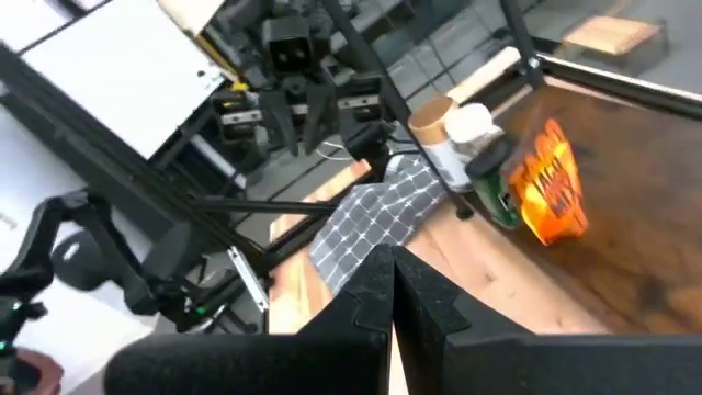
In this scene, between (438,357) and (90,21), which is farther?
(90,21)

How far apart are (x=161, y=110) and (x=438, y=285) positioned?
3119 mm

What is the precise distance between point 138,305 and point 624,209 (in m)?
0.882

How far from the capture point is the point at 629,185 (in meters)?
0.331

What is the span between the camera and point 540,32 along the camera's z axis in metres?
2.357

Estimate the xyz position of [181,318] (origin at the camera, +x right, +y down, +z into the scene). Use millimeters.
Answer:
(-418, 284, 842)

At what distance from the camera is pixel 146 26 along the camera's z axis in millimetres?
2621

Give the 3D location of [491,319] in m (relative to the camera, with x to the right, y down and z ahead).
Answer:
(0.023, 0.021, 0.062)

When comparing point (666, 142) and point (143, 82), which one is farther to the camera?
point (143, 82)

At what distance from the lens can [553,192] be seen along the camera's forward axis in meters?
0.297

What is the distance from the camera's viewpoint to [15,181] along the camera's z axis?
2.192 meters

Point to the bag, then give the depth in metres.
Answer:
(553, 188), 0.295 metres

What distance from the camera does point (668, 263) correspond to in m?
0.272

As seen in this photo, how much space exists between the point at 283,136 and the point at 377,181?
44.2 cm

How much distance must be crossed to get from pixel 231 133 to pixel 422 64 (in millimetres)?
3060

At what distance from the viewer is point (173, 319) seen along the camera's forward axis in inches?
32.69

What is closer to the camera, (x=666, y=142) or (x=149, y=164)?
(x=666, y=142)

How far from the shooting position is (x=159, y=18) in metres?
2.672
